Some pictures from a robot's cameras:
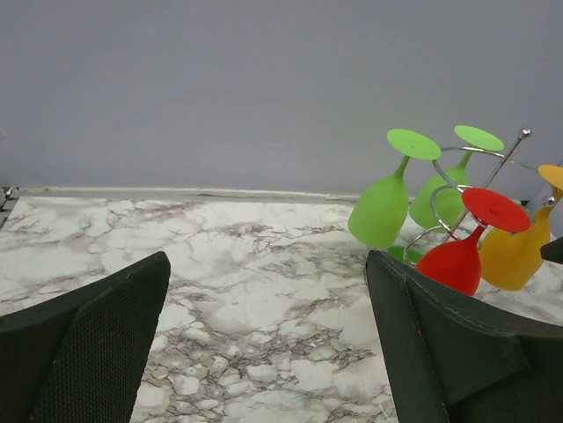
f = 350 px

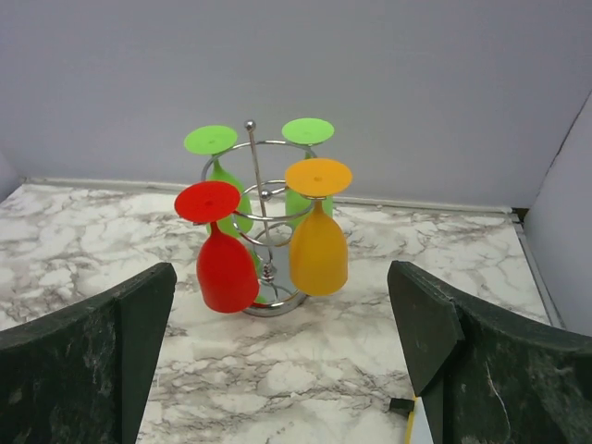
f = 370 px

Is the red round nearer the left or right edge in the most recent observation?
Left.
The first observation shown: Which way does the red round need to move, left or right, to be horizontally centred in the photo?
Left.
